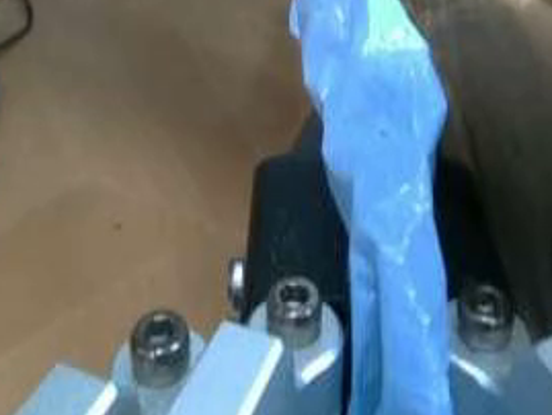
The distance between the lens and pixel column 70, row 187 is 38 in.
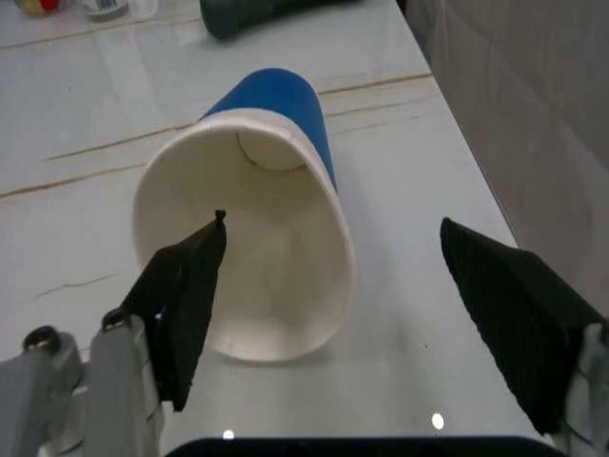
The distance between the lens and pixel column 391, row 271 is 7 in.
